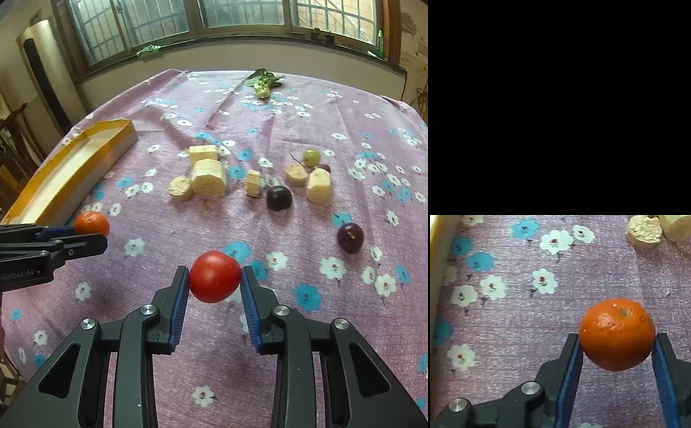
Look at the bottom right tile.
Query: Which one is deeper in the image, the point at (x=432, y=216) or the point at (x=456, y=409)?
Result: the point at (x=432, y=216)
Query: how far apart the point at (x=654, y=418) and the pale cut chunks at (x=674, y=216)
A rough figure will do.
Result: approximately 0.16 m
Query: Which is nearer to the camera, would you say: the point at (x=615, y=346) or the point at (x=533, y=275)?
Result: the point at (x=615, y=346)
Query: Which has more distance from the camera: the point at (x=594, y=274) or the point at (x=654, y=418)?
Result: the point at (x=594, y=274)
Query: The pale cut chunks at (x=674, y=216) — depth? A rough figure will do.
Result: approximately 0.18 m
Query: the depth at the point at (x=592, y=296)? A rough figure will do.
Result: approximately 0.18 m
